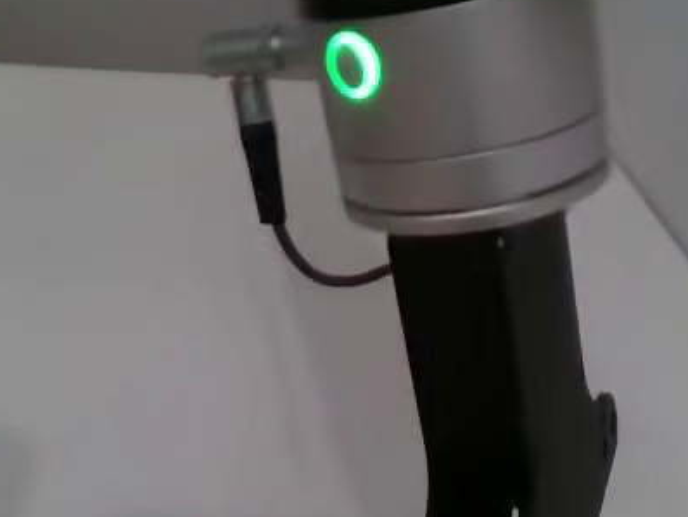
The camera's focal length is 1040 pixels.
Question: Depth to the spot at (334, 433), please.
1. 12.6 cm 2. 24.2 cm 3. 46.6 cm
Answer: 3. 46.6 cm

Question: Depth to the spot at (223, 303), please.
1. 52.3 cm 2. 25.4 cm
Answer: 1. 52.3 cm

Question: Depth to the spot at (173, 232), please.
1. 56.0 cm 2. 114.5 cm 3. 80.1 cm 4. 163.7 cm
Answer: 1. 56.0 cm

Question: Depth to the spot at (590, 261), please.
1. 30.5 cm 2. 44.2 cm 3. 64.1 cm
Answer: 3. 64.1 cm

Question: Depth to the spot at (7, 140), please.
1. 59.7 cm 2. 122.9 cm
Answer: 1. 59.7 cm

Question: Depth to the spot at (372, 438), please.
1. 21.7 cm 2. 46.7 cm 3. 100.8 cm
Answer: 2. 46.7 cm

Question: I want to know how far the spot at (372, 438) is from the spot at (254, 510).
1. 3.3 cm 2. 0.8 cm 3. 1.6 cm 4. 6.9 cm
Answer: 4. 6.9 cm

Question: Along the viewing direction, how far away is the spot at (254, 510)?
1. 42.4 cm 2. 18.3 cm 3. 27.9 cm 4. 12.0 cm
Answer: 1. 42.4 cm

